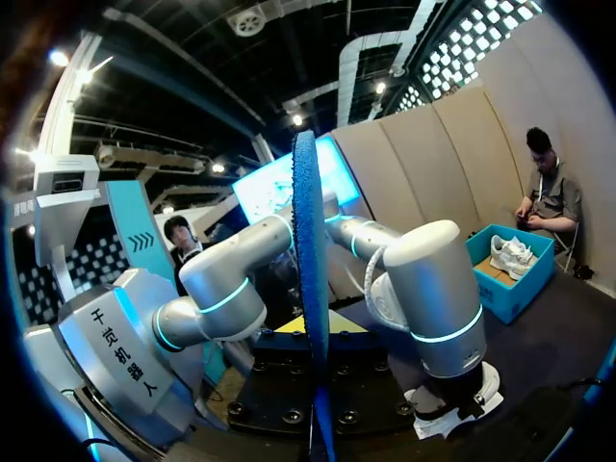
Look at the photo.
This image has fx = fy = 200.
The depth of the spot at pixel (268, 98) is 4.28 m.
The z-distance from the camera to the spot at pixel (447, 345) is 0.17 m.
From the lens, the spot at pixel (256, 163) is about 5.75 m away.
